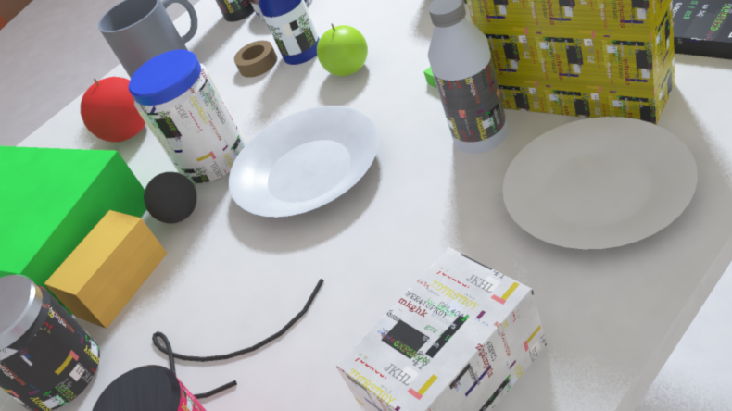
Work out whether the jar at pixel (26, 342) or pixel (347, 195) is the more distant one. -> pixel (347, 195)
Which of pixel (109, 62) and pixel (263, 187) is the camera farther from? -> pixel (109, 62)
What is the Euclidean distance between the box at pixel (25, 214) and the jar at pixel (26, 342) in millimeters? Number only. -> 191
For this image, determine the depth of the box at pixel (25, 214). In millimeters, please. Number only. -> 764
